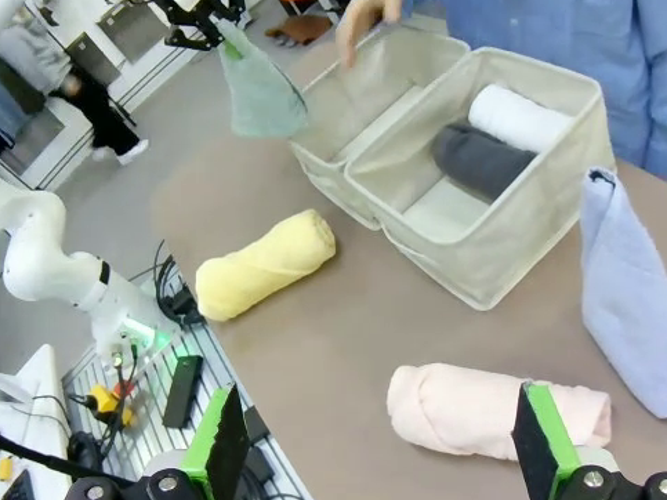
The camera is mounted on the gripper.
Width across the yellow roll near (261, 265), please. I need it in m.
0.082 metres
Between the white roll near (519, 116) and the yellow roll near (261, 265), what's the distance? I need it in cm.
41.1 centimetres
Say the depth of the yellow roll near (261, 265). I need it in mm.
711 millimetres
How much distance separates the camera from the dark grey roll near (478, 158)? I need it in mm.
634 millimetres
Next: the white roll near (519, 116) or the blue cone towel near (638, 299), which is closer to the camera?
the blue cone towel
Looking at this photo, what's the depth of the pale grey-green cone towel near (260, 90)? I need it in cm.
65.4 centimetres
